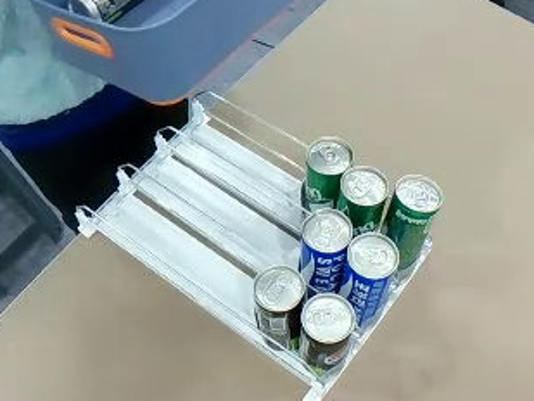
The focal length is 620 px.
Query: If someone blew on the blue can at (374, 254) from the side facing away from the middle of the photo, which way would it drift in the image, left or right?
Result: Left.
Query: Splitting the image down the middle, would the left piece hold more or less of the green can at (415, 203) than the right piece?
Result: Less.
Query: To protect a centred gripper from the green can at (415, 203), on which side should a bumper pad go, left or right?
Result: Right.
